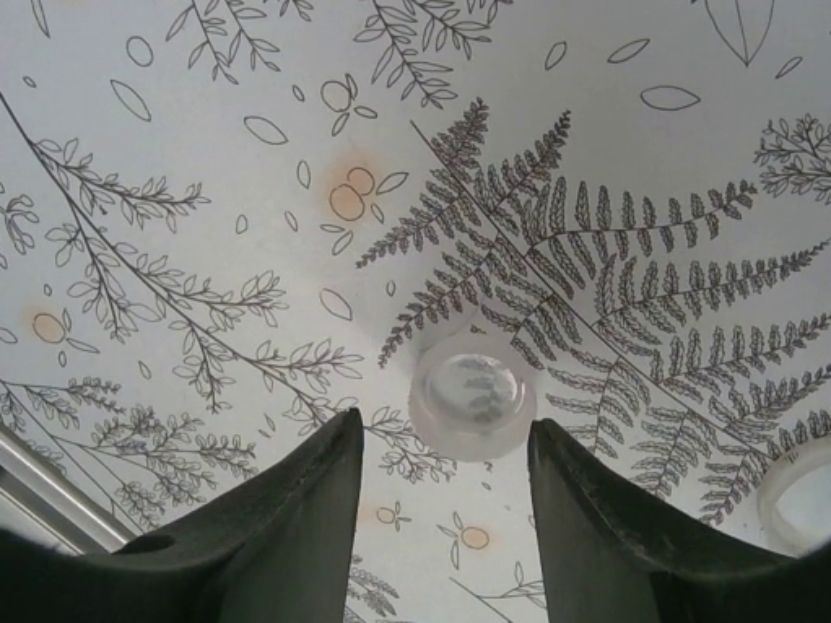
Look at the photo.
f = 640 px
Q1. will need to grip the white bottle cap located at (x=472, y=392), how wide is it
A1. roughly 3.5 centimetres

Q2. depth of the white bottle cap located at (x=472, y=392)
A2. roughly 17.3 centimetres

